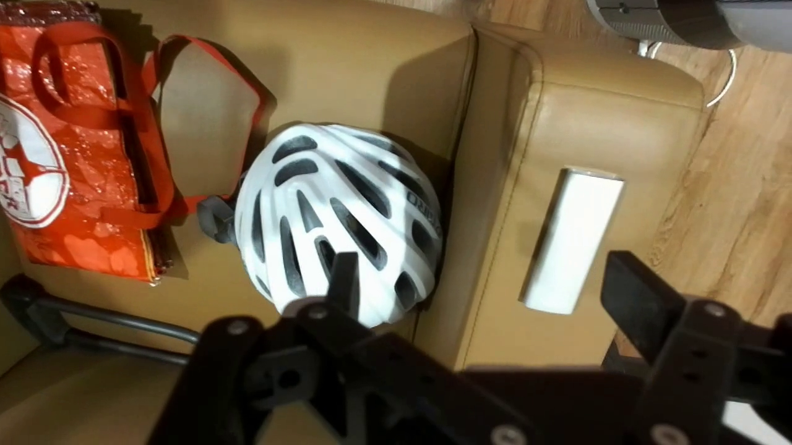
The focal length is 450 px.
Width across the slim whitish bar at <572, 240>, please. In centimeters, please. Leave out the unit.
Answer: 3.6
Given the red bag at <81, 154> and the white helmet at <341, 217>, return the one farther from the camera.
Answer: red bag
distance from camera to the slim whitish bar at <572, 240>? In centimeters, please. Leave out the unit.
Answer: 27.0
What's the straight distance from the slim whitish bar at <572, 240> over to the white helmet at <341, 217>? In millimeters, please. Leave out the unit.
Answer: 207
